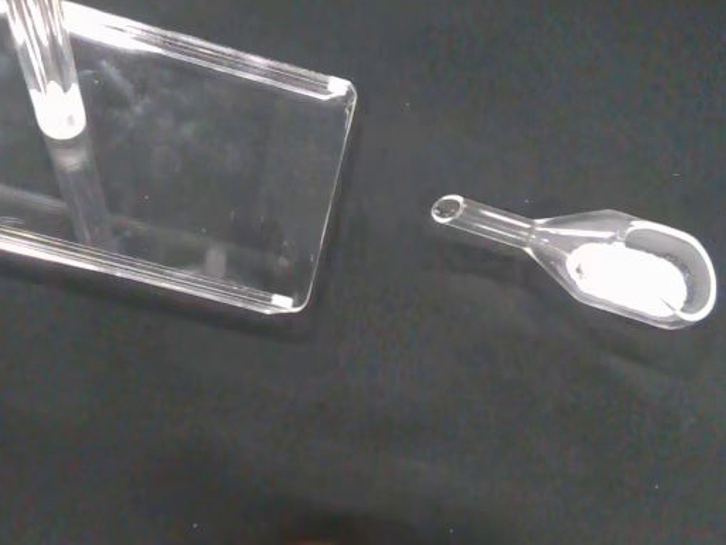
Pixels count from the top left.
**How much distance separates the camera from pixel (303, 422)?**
I'd say 288 mm.

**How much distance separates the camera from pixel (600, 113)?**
I'd say 354 mm.

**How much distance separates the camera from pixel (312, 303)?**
I'd say 302 mm.

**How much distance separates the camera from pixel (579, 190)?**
I'd say 340 mm.

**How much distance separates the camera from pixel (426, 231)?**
I'd say 321 mm.

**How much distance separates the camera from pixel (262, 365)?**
I'd say 291 mm.

